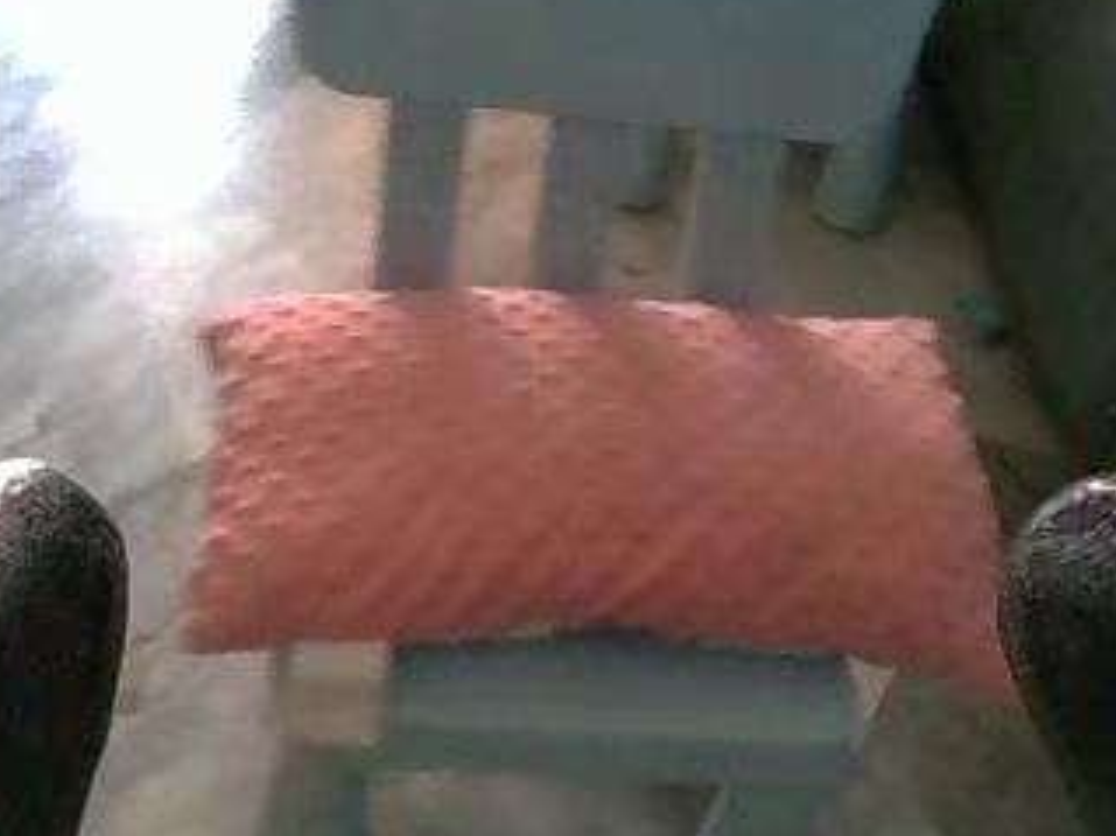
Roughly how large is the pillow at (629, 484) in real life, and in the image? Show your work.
Physical size: about 40.7 cm
Edge pixels: (216, 461), (991, 505)
Size in the image = sqrt((991 - 216)^2 + (505 - 461)^2) = 776 px
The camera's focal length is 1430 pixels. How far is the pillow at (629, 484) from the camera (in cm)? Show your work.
Depth = focal length * physical size / size in the image = 1430 * 40.7 / 776 = 75.0 cm
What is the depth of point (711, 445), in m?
0.73
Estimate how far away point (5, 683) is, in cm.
8.0
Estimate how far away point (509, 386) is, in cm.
75.0
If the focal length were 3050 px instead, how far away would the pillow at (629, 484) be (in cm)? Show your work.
Depth = focal length * physical size / size in the image = 3050 * 40.7 / 776 = 160.0 cm
